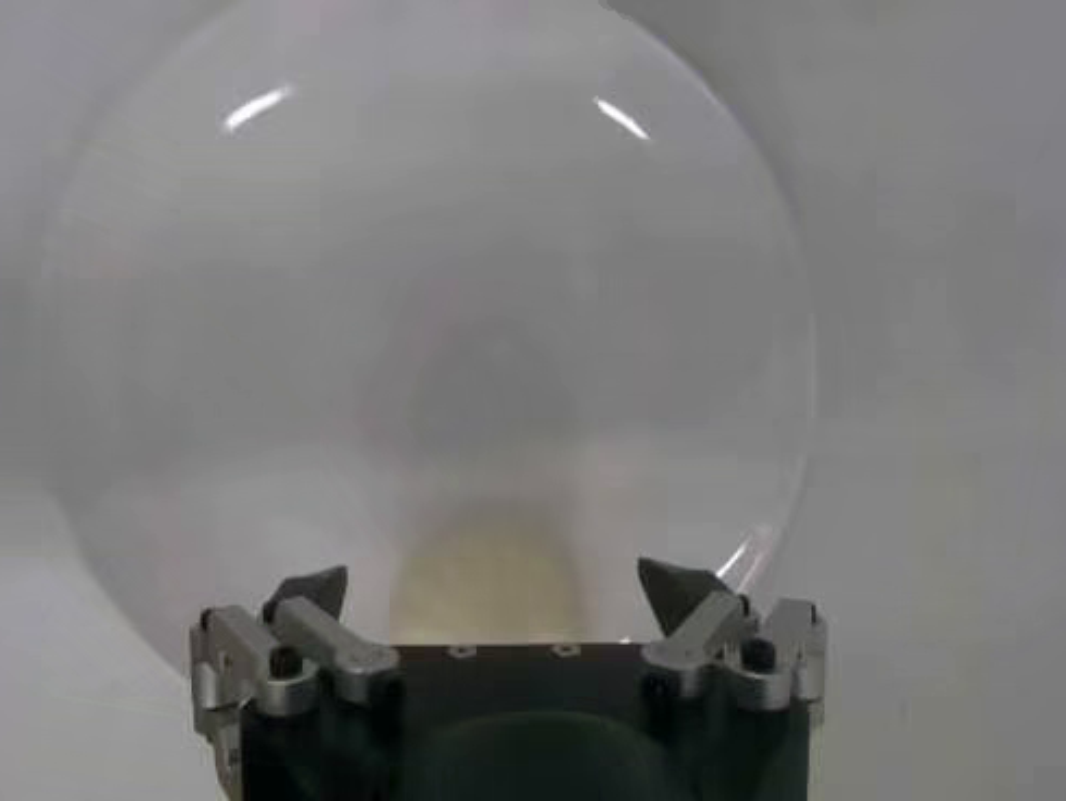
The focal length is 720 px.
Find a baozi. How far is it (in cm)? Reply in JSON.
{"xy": [492, 545], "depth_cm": 31.2}
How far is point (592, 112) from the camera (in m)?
0.293
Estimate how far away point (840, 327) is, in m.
0.323
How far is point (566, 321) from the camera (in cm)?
30.7
